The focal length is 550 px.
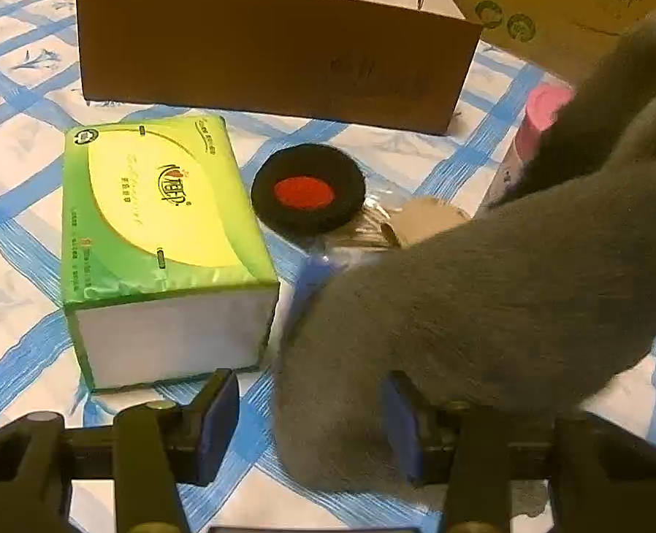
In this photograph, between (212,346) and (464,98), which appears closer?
(212,346)

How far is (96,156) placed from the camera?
0.271m

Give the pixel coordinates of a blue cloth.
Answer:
(315, 272)

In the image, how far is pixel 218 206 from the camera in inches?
10.38

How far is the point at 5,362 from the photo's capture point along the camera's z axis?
0.266 metres

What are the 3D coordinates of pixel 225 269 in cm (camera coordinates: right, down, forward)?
(-4.6, 0.1, 24.0)

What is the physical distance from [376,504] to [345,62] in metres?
0.342

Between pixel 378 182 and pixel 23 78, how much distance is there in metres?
0.359

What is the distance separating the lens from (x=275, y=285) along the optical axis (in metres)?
0.249

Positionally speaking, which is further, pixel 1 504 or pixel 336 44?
pixel 336 44

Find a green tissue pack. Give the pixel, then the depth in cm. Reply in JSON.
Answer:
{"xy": [158, 232], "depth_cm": 24.4}

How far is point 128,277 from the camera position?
225 mm

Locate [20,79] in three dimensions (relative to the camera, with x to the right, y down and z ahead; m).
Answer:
(-0.301, -0.181, 0.452)

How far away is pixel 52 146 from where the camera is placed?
0.393m

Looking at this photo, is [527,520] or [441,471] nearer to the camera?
[441,471]

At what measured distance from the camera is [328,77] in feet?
1.462

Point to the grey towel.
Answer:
(513,283)

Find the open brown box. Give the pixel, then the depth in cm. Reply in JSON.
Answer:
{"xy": [272, 28], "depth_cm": 40.7}

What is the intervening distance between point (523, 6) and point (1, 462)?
739 millimetres

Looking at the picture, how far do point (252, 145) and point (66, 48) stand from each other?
268 millimetres

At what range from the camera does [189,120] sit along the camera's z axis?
0.306 metres

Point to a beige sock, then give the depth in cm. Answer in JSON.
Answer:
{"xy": [425, 217], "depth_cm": 32.7}
